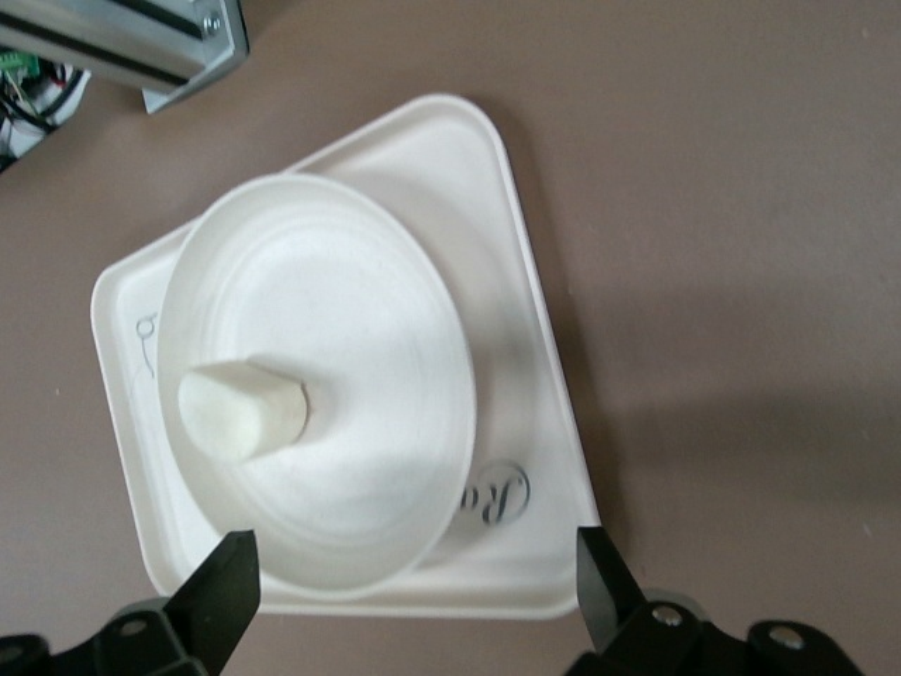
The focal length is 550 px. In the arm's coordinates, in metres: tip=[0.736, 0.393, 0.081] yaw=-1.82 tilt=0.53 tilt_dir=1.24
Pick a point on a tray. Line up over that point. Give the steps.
Tray: pixel (507, 351)
Going straight down, the gripper lands at: (520, 467)
Offset right in the image ≈ -0.006 m
Offset up in the image ≈ 0.050 m
Image right, in the arm's axes = (cos(yaw), sin(yaw)) = (cos(-1.82), sin(-1.82)) = (-0.247, -0.969)
Image up, in the arm's axes = (-sin(yaw), cos(yaw)) = (0.969, -0.247)
Move = offset right × image right + offset up × image up = -0.006 × (-0.247, -0.969) + 0.050 × (0.969, -0.247) = (0.050, -0.007) m
New position = tip + move = (0.736, 0.393) + (0.050, -0.007) = (0.786, 0.386) m
Distance to move = √(0.050² + (-0.007)²) = 0.050 m
Lined up already (within 0.02 m)? 0.050 ≥ 0.02, so no
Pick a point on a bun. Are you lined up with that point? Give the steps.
Bun: pixel (242, 409)
Going straight down, the gripper lands at: (520, 467)
Offset right in the image ≈ -0.124 m
Offset up in the image ≈ 0.021 m
Image right, in the arm's axes = (cos(yaw), sin(yaw)) = (cos(-1.82), sin(-1.82)) = (-0.247, -0.969)
Image up, in the arm's axes = (-sin(yaw), cos(yaw)) = (0.969, -0.247)
Move = offset right × image right + offset up × image up = -0.124 × (-0.247, -0.969) + 0.021 × (0.969, -0.247) = (0.051, 0.115) m
New position = tip + move = (0.736, 0.393) + (0.051, 0.115) = (0.787, 0.508) m
Distance to move = √(0.051² + 0.115²) = 0.126 m
Lined up (within 0.02 m)? 0.126 ≥ 0.02, so no
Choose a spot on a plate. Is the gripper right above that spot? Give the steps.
Plate: pixel (366, 324)
Going straight down, the gripper lands at: (520, 467)
Offset right in the image ≈ -0.078 m
Offset up in the image ≈ 0.061 m
Image right, in the arm's axes = (cos(yaw), sin(yaw)) = (cos(-1.82), sin(-1.82)) = (-0.247, -0.969)
Image up, in the arm's axes = (-sin(yaw), cos(yaw)) = (0.969, -0.247)
Move = offset right × image right + offset up × image up = -0.078 × (-0.247, -0.969) + 0.061 × (0.969, -0.247) = (0.078, 0.061) m
New position = tip + move = (0.736, 0.393) + (0.078, 0.061) = (0.814, 0.454) m
Distance to move = √(0.078² + 0.061²) = 0.099 m
Lined up (within 0.02 m)? 0.099 ≥ 0.02, so no
